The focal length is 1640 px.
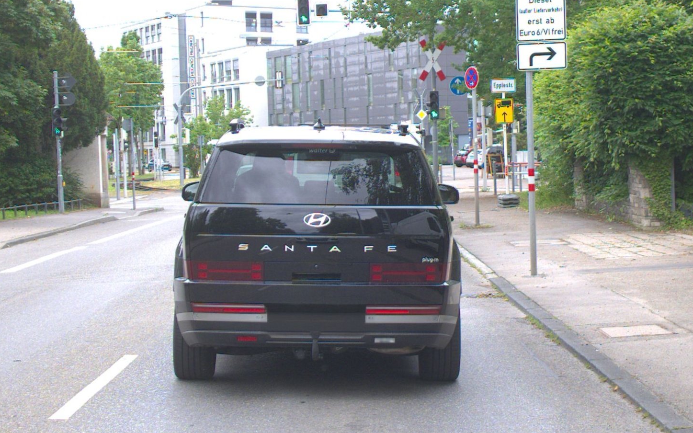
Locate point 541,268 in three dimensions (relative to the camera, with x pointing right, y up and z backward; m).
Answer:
(2.49, -0.66, -21.01)

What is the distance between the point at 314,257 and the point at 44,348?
12.9ft

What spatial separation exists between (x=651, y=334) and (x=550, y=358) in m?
1.37

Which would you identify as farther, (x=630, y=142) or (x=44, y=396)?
(x=630, y=142)

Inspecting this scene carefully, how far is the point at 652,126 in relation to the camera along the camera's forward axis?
27.5 metres

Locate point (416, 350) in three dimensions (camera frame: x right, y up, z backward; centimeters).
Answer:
(42, -79, -976)

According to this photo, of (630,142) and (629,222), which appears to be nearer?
(630,142)

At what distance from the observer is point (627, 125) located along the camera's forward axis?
27.8 meters

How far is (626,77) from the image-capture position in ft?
90.1

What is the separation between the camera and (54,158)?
5404 centimetres

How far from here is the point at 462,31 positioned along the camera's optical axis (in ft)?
140

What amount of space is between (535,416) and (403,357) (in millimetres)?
851

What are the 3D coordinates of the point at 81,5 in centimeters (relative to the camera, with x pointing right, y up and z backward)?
(-727, 574, -4485)

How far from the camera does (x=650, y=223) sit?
94.4 ft

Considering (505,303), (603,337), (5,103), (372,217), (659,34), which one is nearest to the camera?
(372,217)

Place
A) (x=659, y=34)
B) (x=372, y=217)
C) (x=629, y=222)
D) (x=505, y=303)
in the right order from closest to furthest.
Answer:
(x=372, y=217)
(x=505, y=303)
(x=659, y=34)
(x=629, y=222)

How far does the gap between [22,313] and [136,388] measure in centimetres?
555

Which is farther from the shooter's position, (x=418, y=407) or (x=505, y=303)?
(x=505, y=303)

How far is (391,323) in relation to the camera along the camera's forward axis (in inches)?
384

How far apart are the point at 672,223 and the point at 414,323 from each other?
18897 mm

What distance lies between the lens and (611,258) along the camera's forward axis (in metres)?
22.4

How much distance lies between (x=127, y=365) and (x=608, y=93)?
17.5 m

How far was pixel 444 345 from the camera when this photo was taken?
9994 mm
